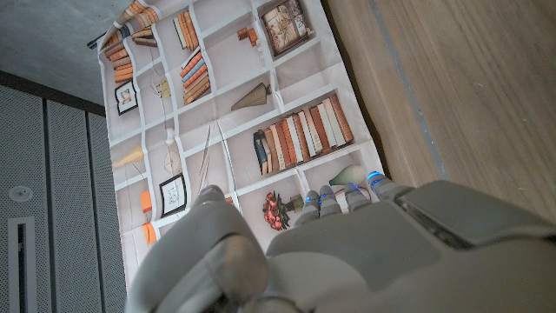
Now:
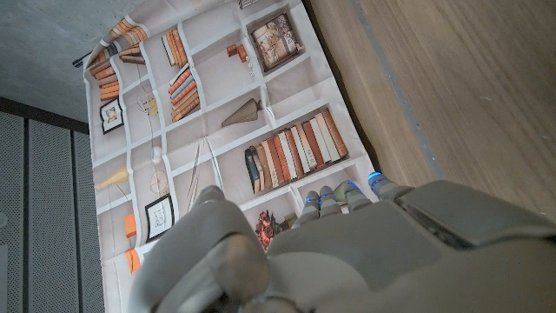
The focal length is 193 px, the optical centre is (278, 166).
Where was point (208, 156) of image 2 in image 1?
[218, 138]
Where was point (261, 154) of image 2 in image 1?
[269, 137]
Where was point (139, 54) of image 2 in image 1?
[151, 36]
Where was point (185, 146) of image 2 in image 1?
[196, 128]
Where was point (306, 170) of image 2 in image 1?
[312, 154]
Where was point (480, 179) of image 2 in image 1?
[471, 160]
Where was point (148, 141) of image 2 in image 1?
[161, 122]
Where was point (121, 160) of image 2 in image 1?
[136, 140]
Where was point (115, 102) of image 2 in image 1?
[130, 84]
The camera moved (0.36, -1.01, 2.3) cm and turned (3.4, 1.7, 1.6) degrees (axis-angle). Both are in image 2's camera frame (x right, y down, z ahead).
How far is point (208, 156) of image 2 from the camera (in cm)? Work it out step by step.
Same point in image 1: (218, 138)
Lens distortion: small
With the camera's turn undone = (218, 138) rotated by (-3.4, -1.7, -1.6) degrees = (211, 151)
Shift in y = 151 - 156 = -5 px, too small to triangulate
Estimated depth ≈ 57.1 cm
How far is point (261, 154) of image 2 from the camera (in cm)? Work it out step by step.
Same point in image 1: (269, 137)
Lens distortion: small
With the camera's turn undone = (269, 137) rotated by (-3.4, -1.7, -1.6) degrees = (263, 149)
Shift in y = 149 - 154 = -5 px, too small to triangulate
Estimated depth ≈ 53.0 cm
